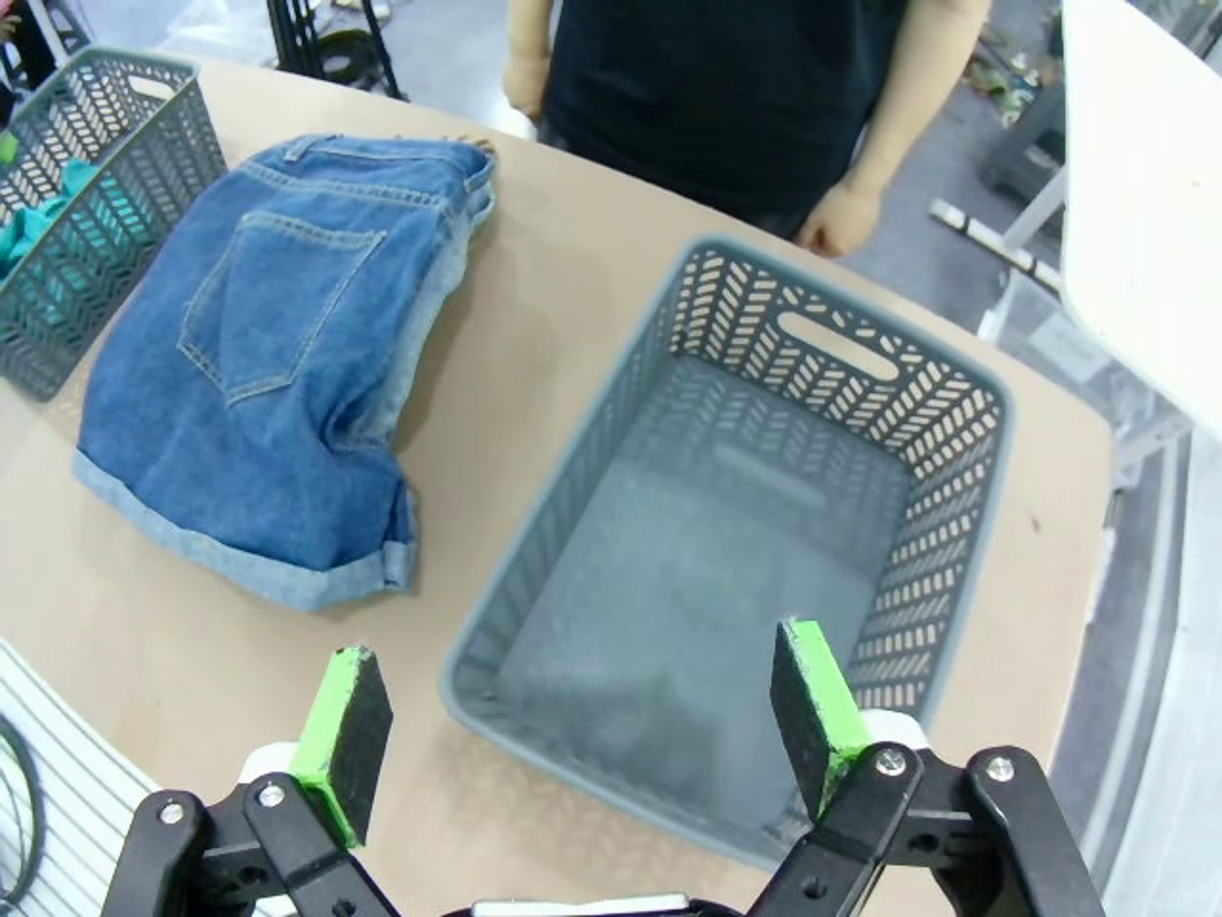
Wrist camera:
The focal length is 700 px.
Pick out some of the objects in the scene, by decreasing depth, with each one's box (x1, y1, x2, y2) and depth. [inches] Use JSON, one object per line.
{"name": "gray plastic basket", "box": [0, 48, 225, 399], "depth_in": 20.7}
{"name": "gray plastic basket", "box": [443, 239, 1008, 865], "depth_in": 18.8}
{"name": "blue denim shorts", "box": [74, 136, 495, 609], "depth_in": 14.1}

